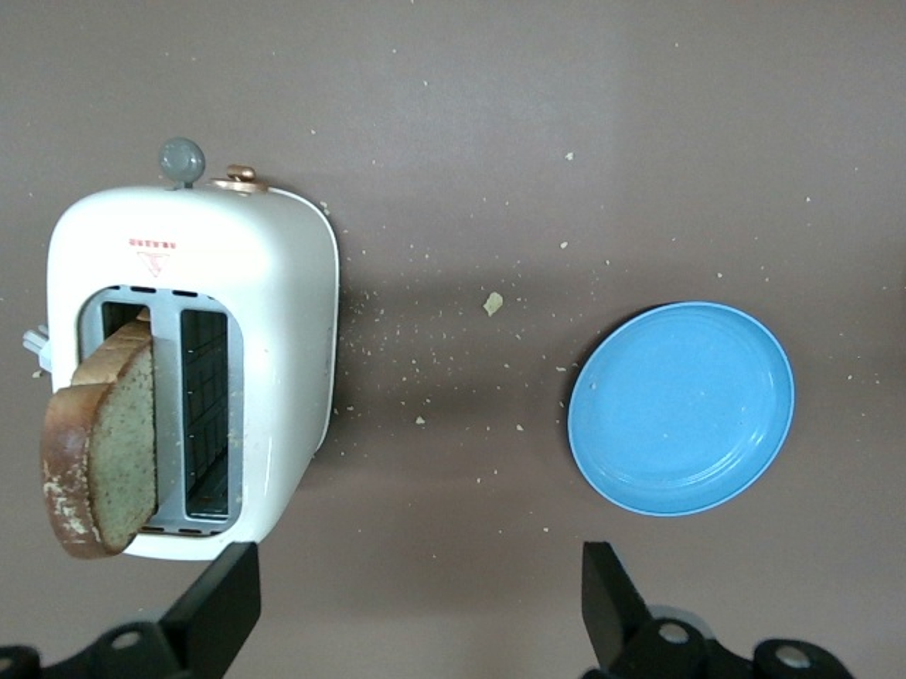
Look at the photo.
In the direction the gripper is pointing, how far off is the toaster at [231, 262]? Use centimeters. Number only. 13.0
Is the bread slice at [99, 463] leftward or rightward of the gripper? left
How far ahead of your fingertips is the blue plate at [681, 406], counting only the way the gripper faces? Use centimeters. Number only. 32.4
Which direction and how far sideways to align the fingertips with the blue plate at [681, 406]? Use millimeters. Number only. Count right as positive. +210
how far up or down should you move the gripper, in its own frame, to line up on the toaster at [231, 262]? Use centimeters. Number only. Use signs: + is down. -9.5
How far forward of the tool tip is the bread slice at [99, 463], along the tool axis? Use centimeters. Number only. 9.1
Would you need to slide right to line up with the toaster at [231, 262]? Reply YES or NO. NO
